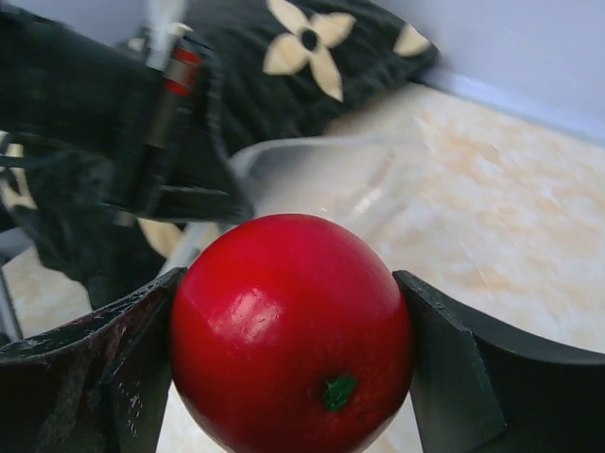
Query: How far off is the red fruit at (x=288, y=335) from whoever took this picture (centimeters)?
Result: Depth: 8.8 cm.
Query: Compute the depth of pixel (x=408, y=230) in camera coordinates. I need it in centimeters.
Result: I'd say 45.7 cm.
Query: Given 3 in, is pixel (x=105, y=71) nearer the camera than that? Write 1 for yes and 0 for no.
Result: 0
